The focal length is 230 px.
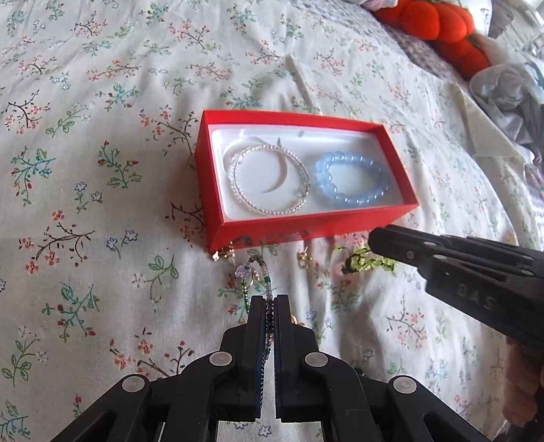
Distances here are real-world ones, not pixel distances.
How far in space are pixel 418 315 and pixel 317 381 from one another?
0.230 meters

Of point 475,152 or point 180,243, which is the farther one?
point 475,152

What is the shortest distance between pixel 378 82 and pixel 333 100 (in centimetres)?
17.7

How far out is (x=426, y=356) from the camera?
222 millimetres

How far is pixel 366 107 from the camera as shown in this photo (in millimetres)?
371

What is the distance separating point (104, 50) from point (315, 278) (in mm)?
362

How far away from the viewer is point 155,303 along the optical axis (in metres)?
0.176

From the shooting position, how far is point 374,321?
0.741ft

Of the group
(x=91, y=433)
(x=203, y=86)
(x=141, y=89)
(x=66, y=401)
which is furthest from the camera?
(x=203, y=86)

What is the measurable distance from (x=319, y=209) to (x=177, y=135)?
0.466ft

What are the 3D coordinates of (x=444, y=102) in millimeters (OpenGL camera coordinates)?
(383, 266, -495)

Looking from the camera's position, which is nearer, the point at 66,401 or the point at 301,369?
the point at 301,369

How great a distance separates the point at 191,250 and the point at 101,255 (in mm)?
69

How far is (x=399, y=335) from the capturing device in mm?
225

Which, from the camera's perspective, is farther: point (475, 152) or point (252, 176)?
point (475, 152)

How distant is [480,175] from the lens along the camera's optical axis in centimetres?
42.4

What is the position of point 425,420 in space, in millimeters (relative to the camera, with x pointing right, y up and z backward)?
(39, -51, -49)

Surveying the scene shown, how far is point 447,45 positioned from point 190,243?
946 millimetres

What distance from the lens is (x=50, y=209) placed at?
164 millimetres

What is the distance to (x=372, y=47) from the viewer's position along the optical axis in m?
0.430

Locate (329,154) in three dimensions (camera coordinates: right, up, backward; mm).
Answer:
(49, 57, -234)

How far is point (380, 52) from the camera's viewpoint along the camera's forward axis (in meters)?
0.438

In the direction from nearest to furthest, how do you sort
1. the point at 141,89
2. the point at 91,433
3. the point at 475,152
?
the point at 91,433
the point at 141,89
the point at 475,152
